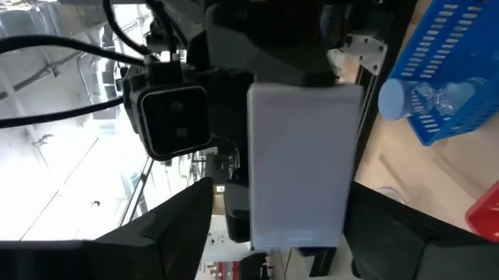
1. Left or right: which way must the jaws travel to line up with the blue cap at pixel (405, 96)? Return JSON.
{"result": "right"}
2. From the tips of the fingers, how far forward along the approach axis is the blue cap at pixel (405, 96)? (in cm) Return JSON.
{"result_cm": 15.0}
